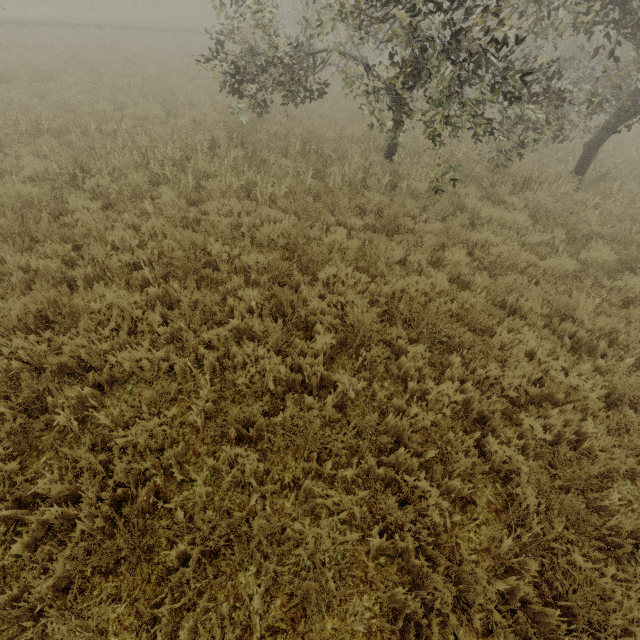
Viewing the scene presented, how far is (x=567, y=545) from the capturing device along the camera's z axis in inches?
111

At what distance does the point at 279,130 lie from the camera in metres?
12.2

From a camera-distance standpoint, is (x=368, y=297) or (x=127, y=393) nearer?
(x=127, y=393)

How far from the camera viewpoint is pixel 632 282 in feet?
19.1

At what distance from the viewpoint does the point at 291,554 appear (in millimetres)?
2943

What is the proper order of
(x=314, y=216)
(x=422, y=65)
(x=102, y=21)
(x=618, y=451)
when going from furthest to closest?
(x=102, y=21)
(x=314, y=216)
(x=422, y=65)
(x=618, y=451)

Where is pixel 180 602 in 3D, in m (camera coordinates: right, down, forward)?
(-1.05, 2.12, 2.40)

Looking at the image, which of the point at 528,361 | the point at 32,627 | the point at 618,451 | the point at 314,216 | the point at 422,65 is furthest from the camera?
the point at 314,216

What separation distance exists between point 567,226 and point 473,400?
20.5 ft

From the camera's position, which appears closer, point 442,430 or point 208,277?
point 442,430

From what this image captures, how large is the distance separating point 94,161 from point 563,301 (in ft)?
32.8

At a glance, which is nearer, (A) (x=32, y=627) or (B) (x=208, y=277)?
(A) (x=32, y=627)

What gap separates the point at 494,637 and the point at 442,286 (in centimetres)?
434

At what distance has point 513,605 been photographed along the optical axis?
108 inches

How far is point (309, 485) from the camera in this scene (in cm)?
317

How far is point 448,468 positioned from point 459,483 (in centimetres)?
23

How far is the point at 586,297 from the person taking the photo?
5578mm

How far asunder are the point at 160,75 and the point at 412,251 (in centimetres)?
1861

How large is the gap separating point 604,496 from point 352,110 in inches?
661

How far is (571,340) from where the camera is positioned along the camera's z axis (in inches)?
210

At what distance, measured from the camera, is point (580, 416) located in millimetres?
3809

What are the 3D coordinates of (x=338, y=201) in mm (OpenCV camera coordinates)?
(421, -2696, 7281)

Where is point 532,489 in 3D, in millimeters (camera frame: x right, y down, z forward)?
(2051, 1636, 3088)
